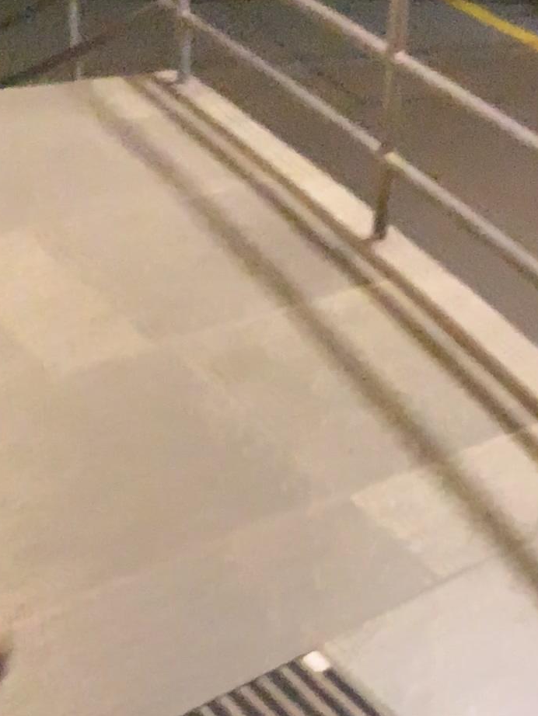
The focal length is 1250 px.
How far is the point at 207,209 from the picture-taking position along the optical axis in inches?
138

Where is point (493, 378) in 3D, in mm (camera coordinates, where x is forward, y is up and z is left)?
(2740, -45, -493)

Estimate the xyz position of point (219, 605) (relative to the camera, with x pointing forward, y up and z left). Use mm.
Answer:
(2078, -416, 83)

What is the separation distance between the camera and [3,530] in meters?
2.21

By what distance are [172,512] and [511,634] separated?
66 centimetres

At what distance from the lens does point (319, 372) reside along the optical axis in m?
2.76

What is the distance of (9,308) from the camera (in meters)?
2.97

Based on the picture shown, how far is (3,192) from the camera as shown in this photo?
3575mm

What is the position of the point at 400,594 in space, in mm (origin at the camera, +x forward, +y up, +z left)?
(2111, -404, -225)

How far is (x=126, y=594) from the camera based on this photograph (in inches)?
82.3

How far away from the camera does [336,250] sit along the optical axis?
331 cm

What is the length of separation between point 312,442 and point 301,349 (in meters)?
0.38

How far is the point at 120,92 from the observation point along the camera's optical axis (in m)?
4.32

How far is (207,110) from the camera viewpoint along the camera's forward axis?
4156 mm
